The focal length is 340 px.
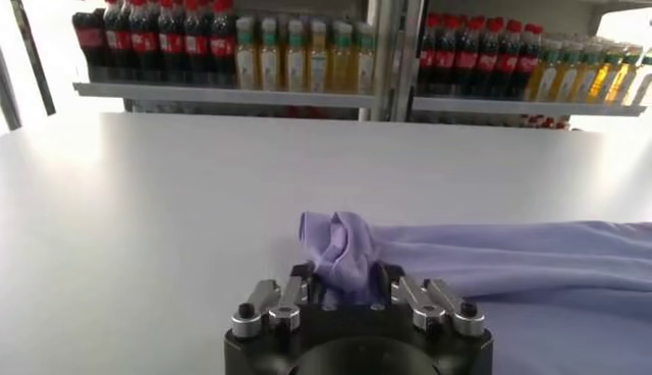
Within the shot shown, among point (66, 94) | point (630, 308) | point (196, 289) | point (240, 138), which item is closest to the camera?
point (196, 289)

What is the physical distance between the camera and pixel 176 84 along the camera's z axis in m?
0.995

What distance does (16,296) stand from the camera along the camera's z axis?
0.205m

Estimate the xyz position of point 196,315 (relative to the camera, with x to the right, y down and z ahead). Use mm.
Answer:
(-79, 74, 204)

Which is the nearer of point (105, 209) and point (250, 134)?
point (105, 209)

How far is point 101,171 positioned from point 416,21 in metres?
0.819

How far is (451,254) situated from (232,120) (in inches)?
15.10

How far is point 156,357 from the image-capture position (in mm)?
178

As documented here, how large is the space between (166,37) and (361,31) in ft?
1.832

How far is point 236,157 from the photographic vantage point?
407 mm

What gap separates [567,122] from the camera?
1439 millimetres

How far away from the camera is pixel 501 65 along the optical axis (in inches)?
42.22

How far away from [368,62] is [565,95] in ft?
2.308

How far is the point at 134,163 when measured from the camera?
0.374 m

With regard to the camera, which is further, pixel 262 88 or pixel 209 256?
pixel 262 88

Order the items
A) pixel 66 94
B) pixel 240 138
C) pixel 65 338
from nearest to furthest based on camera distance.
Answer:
pixel 65 338 → pixel 240 138 → pixel 66 94

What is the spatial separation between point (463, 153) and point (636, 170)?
24.3cm

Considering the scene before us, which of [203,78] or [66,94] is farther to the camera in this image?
[66,94]

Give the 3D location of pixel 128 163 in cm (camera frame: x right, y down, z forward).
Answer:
(-22.0, -3.3, 37.3)

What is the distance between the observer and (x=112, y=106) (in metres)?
1.296

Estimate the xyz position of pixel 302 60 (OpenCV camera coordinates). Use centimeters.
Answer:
(-7.2, -39.6, 100.6)

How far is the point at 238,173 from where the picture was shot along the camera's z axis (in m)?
0.370

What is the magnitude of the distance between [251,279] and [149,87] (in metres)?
0.945
